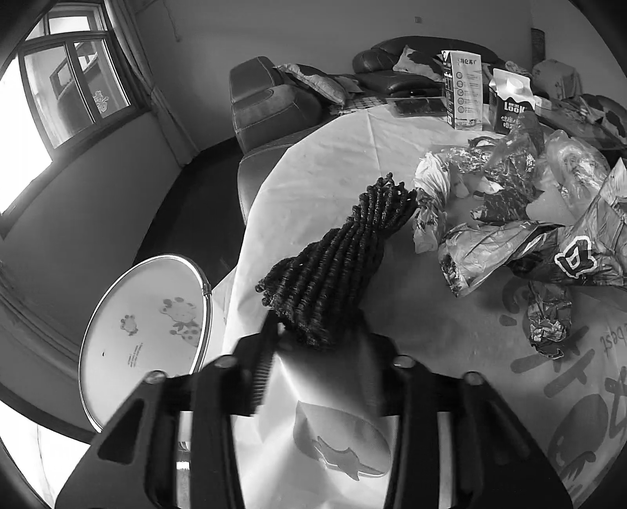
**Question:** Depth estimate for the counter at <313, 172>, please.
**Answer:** About 10.1 inches

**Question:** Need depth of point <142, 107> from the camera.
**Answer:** About 58.5 inches

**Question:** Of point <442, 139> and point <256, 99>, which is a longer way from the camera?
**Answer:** Point <256, 99>

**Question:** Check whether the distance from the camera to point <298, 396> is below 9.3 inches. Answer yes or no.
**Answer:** Yes

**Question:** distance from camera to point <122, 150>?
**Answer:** About 48.0 inches

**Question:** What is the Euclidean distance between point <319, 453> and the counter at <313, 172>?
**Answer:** About 10.1 inches

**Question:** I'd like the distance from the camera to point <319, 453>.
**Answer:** About 4.0 inches

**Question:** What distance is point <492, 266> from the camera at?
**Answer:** About 3.7 inches

